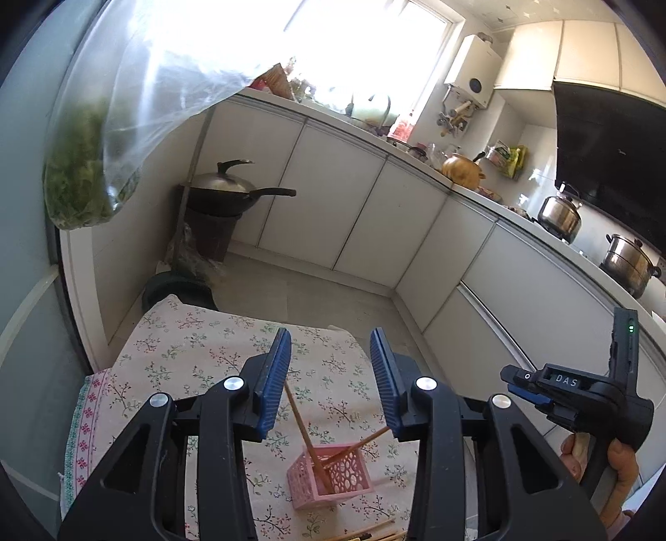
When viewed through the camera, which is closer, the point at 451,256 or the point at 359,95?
the point at 451,256

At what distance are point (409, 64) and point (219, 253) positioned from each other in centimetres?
170.9

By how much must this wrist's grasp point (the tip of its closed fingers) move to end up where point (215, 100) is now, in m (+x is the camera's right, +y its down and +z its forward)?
(-0.094, -0.172, 0.025)

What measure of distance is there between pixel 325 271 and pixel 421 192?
637 millimetres

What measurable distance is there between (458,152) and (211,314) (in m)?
1.821

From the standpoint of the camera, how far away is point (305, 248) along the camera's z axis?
125.0cm

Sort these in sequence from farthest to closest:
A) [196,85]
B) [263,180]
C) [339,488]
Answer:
[263,180], [339,488], [196,85]

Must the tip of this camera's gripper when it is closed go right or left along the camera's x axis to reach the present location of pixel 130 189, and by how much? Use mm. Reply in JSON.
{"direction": "left", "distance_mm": 152}

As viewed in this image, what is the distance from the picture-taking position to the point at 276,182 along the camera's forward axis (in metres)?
1.047

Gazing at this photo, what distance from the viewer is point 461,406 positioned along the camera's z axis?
0.073m

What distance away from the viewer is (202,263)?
809 mm

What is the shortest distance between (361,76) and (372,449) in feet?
6.038

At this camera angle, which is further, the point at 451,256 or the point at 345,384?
the point at 451,256

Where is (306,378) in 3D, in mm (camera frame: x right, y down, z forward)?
(-51, 202, 458)

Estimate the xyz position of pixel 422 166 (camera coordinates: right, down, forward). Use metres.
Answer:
(0.429, -0.505, 1.099)

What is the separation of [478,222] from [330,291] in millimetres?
792

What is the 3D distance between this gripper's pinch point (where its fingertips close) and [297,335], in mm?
431

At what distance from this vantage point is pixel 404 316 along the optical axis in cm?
134.1

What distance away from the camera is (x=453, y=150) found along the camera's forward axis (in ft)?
5.023

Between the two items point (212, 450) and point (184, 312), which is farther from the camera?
point (184, 312)

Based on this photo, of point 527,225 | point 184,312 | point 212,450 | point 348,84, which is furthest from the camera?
point 348,84

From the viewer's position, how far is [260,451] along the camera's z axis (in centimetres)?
30.0

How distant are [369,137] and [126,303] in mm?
1129

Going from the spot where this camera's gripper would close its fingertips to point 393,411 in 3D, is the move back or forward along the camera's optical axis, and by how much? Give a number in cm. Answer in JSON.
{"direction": "back", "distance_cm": 5.4}

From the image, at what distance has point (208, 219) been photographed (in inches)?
32.10

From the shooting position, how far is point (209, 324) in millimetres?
459

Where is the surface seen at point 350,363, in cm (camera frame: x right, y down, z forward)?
(4.0, 20.2, 54.2)
